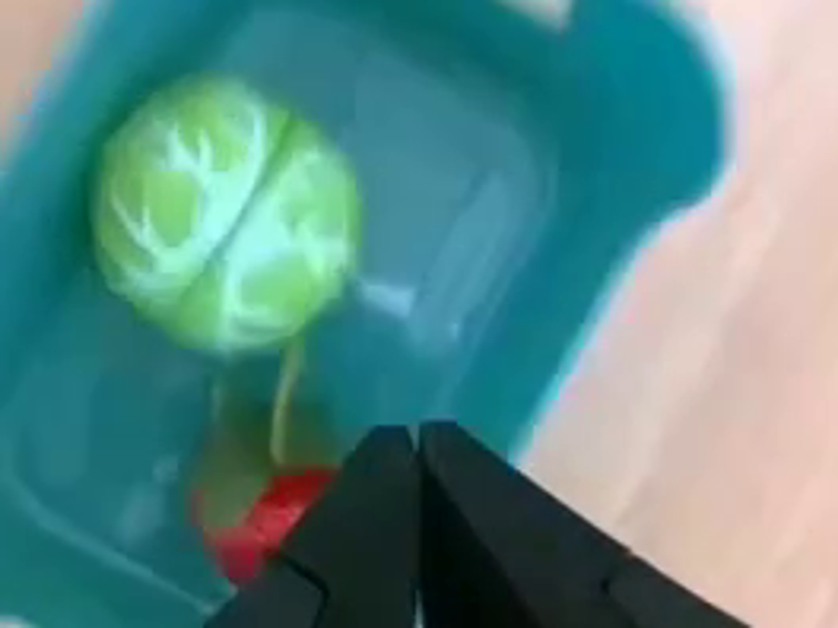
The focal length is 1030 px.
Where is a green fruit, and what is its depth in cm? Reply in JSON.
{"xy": [223, 188], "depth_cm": 17.9}
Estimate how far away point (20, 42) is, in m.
0.22
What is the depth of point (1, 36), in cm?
21.9
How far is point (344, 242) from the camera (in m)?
0.19
